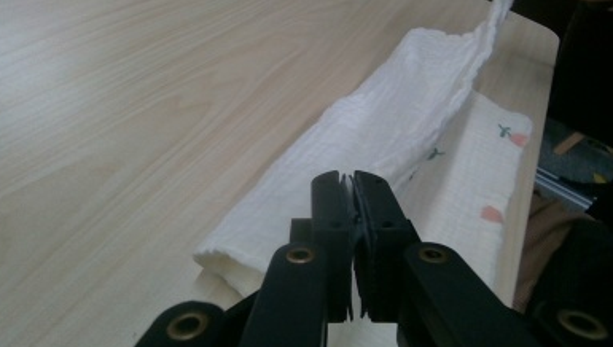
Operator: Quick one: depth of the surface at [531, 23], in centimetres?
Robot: approximately 46.5 centimetres
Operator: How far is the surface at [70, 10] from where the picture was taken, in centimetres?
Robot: approximately 29.1 centimetres
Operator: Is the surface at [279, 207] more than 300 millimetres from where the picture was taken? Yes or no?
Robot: no
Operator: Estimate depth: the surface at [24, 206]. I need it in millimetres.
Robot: approximately 184 millimetres
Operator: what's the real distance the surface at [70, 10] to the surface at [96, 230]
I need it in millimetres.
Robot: approximately 215 millimetres
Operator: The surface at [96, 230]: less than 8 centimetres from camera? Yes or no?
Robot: no
